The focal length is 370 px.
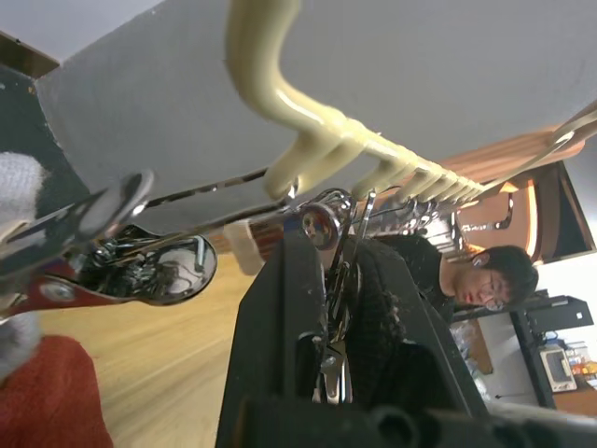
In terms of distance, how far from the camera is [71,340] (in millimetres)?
264

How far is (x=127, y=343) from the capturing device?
12.05 inches

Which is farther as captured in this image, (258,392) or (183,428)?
(183,428)

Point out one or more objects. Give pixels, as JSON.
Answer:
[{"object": "person", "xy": [485, 274]}]

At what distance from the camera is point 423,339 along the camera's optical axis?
0.062m

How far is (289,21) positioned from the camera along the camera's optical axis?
0.066 m

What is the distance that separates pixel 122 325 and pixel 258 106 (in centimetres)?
29.2

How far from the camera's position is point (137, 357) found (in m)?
0.310

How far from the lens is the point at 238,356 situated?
0.202 ft

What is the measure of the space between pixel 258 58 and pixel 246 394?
0.060 meters

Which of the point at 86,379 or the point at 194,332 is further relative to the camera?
the point at 194,332

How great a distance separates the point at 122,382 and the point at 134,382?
0.45 inches

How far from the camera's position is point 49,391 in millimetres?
241

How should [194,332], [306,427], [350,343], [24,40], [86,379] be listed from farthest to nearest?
[24,40], [194,332], [86,379], [350,343], [306,427]

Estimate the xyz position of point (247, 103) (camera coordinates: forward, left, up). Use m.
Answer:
(0.080, 0.011, 0.027)

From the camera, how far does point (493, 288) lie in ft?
3.214

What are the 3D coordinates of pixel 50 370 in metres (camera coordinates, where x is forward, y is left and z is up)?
(0.245, 0.169, -0.100)

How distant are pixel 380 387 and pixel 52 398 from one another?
0.267 metres
